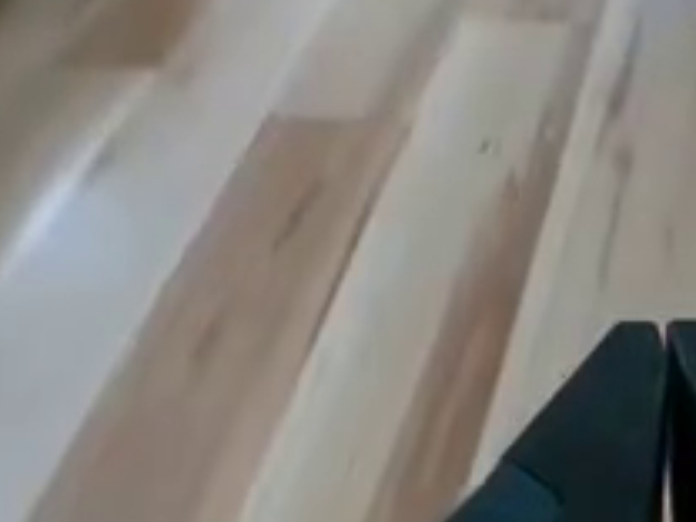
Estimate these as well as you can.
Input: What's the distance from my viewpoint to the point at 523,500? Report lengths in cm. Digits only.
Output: 6.8
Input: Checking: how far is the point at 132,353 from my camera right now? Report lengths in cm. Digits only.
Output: 26.4
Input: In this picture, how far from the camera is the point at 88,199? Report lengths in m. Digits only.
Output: 0.308
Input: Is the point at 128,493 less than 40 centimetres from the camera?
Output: Yes
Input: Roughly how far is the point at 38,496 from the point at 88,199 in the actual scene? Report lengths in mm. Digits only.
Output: 93
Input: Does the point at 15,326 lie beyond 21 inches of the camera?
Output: No
